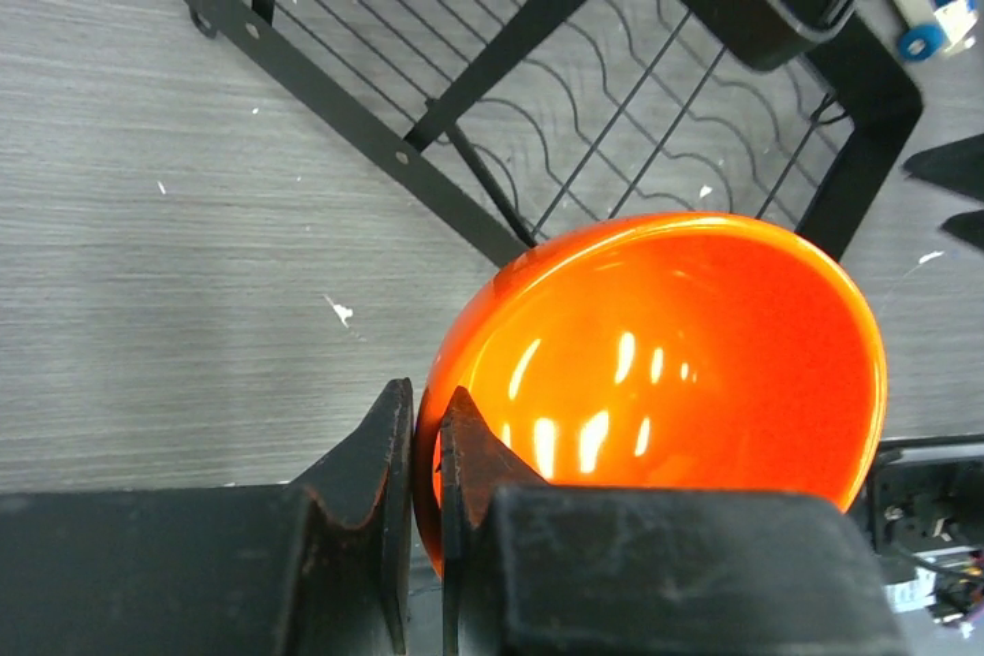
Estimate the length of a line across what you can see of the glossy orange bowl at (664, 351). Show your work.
True span: about 10.3 cm
Edge pixels: (419, 411), (881, 341)
Span in the image = sqrt((881 - 419)^2 + (411 - 341)^2) = 467 px
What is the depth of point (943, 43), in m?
0.472
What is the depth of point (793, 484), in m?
0.151
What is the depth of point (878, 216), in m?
0.478
